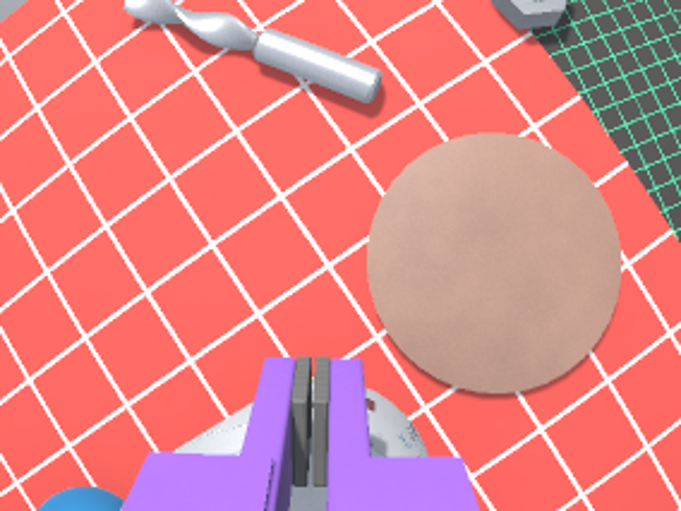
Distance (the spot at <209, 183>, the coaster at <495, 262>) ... 10.3 centimetres
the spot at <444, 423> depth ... 22.3 centimetres
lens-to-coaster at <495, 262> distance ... 22.3 centimetres
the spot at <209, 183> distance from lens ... 23.6 centimetres
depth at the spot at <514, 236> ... 22.4 centimetres
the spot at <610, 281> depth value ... 22.0 centimetres
